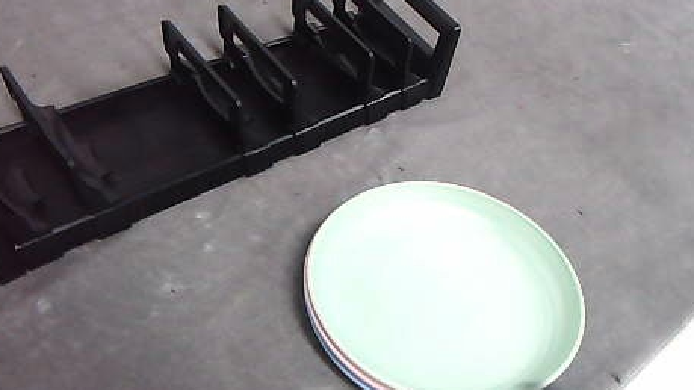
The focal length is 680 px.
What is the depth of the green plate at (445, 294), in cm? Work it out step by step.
Real span ≈ 20.7 cm
Edges: (318, 230), (572, 357)
Span in the image = √((572 − 318)² + (357 − 230)²) = 284 px
Distance from the camera = focal length × real span / span in the image = 680 × 20.7 / 284 = 49.6 cm
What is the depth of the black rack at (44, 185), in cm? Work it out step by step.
Real span ≈ 13.2 cm
Edges: (163, 22), (231, 179)
Span in the image = √((231 − 163)² + (179 − 22)²) = 171 px
Distance from the camera = focal length × real span / span in the image = 680 × 13.2 / 171 = 52.5 cm
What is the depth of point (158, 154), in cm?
54.2
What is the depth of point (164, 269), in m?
0.490
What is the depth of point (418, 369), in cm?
47.8
